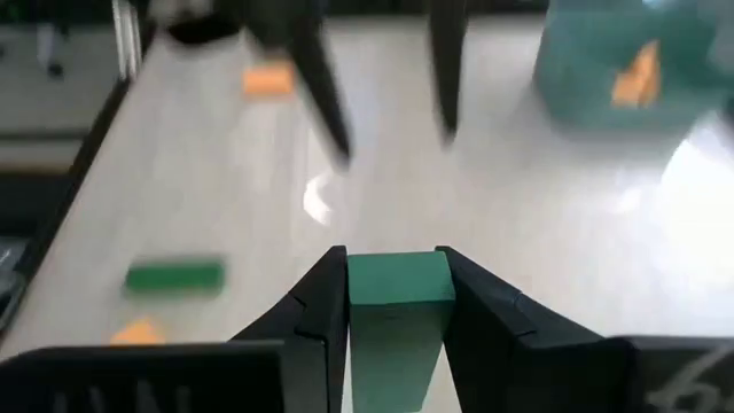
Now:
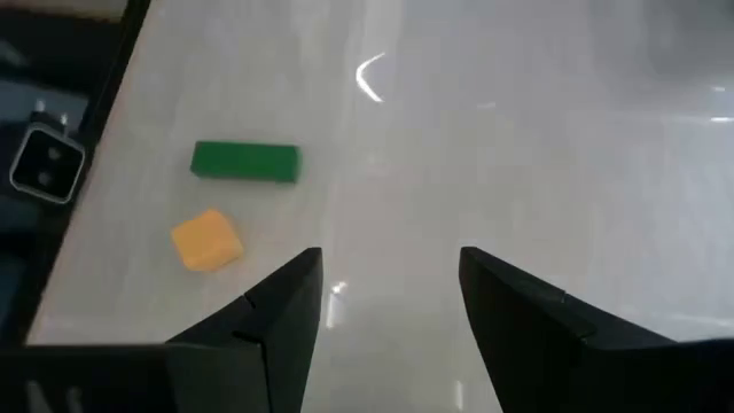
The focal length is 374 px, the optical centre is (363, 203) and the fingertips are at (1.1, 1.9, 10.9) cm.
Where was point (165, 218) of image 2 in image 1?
[93, 335]
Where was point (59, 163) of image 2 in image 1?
out of view
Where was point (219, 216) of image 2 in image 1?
[147, 325]
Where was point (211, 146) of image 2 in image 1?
[142, 267]
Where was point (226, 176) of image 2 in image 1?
[156, 289]
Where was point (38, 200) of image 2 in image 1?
out of view
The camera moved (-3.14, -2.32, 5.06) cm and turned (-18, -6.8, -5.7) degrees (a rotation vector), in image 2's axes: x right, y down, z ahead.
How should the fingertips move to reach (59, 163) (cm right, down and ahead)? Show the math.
Match in image 1: out of view, so can't triangulate
Depth: about 25.3 cm
Right of the camera: about -20.9 cm
Down from the camera: about -2.7 cm
From the fingertips = (right, down, depth) - fingertips = (-20.9, -2.7, 25.3) - (1.1, 1.9, 10.9) = (-22.0, -4.6, 14.4) cm
Would the fingertips close on that exact spot? no
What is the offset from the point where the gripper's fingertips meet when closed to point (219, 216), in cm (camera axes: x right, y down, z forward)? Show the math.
Match in image 1: (147, 325)
Lens distortion: small
Without the rotation = (147, 325) rotated by (18, 6.8, 5.7) degrees = (206, 183)
Disparity in y = 183 - 216 = -33 px
Pixels from centre = 183 - 203 = -20 px
Depth = (focal length * move down - pixels from centre * move ahead) / disparity = (374 * (-2.32) - (-20) * 5.06) / (-33) = (-867.68 - (-101.2)) / (-33) = -766.48 / (-33) = 23.2 cm
Right of the camera = (x - centre x) * depth / focal length = (219 - 363) * 23.2 / 374 = -8.9 cm
Down from the camera = (y - centre y) * depth / focal length = (216 - 203) * 23.2 / 374 = 0.8 cm
From the fingertips = (right, down, depth) - fingertips = (-8.9, 0.8, 23.2) - (1.1, 1.9, 10.9) = (-10.0, -1.1, 12.3) cm
Would the fingertips close on that exact spot? no
